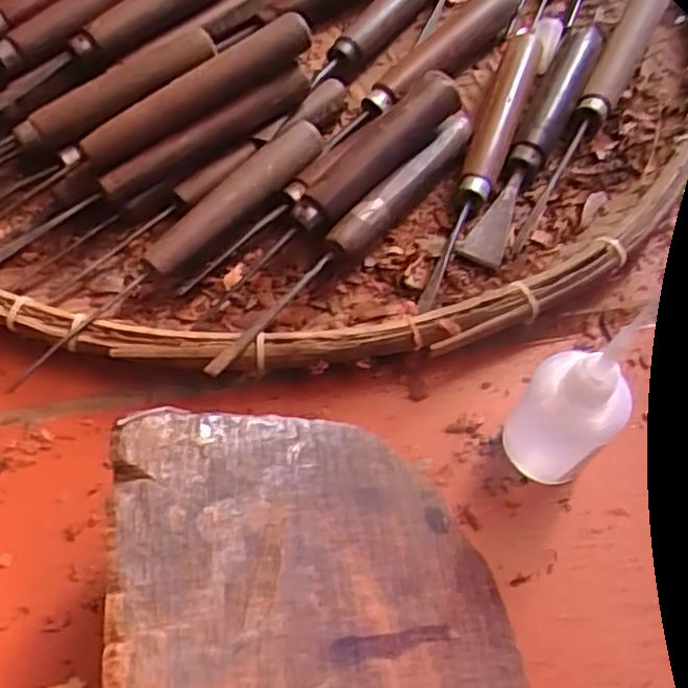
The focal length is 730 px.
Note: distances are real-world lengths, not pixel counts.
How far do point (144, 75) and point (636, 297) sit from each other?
26.3 centimetres

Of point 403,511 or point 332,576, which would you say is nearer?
point 332,576

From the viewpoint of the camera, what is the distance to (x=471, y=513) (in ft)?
0.97

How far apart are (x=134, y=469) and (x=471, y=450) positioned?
145 millimetres

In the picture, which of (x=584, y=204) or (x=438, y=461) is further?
(x=584, y=204)

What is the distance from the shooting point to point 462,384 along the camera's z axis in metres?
0.33

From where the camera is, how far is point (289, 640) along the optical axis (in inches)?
8.36

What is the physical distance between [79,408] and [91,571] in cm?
7.0

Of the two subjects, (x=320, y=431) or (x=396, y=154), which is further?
(x=396, y=154)

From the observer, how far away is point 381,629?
0.752 feet

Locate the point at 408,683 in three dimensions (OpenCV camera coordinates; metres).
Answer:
(0.020, 0.103, 0.224)

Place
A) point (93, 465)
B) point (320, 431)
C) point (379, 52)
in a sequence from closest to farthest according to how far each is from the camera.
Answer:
point (320, 431) < point (93, 465) < point (379, 52)

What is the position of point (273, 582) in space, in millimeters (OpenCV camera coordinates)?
(-21, 71, 220)

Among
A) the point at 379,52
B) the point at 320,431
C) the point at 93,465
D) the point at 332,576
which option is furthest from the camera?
the point at 379,52

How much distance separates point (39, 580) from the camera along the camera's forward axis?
0.28 m

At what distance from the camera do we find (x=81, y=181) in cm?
33.7

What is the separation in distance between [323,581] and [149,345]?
0.412ft

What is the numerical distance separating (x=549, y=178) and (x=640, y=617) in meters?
0.21

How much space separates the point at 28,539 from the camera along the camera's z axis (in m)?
0.28

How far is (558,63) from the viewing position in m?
0.40

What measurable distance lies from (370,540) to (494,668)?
0.06m

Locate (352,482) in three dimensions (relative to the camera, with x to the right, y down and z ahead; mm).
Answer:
(3, 48, 257)

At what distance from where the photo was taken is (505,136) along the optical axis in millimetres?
370
